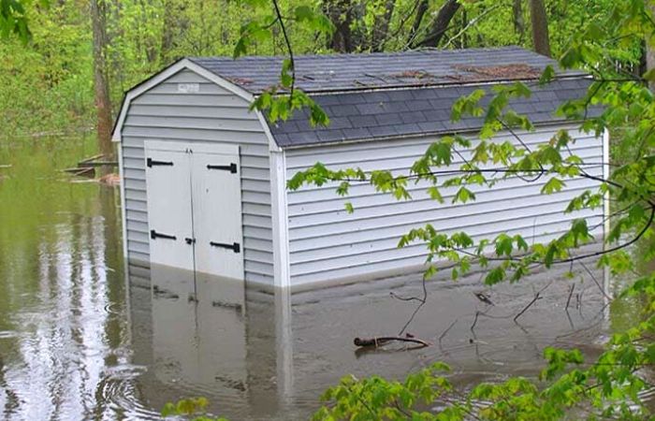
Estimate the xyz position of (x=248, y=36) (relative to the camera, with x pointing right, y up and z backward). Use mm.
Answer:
(-310, 680, -4477)

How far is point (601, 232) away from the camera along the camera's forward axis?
16328mm

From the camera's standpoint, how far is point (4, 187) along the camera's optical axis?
2416 centimetres

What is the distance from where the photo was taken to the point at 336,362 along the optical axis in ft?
33.5

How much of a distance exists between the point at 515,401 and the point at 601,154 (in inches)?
484

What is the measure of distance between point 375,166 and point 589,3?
11141 millimetres

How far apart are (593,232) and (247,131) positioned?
5669 millimetres

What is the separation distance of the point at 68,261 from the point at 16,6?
11989 millimetres

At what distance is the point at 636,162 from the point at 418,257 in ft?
33.8

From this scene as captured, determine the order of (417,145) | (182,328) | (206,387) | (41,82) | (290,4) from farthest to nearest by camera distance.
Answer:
(41,82), (290,4), (417,145), (182,328), (206,387)

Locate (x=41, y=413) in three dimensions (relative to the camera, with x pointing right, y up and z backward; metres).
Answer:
(-2.22, -1.58, -8.87)

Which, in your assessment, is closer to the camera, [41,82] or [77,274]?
[77,274]

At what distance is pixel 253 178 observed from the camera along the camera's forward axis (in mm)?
13719

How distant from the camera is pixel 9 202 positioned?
21656 mm

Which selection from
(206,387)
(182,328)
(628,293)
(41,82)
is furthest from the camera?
(41,82)

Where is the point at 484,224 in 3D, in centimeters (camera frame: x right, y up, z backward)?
(209, -18, -1524)

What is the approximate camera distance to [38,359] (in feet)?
34.8

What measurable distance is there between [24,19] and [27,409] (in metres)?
5.44

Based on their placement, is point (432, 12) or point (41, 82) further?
point (41, 82)

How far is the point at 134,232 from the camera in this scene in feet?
51.8

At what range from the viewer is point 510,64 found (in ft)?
56.4

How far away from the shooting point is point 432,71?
52.5ft

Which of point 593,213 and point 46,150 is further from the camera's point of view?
point 46,150
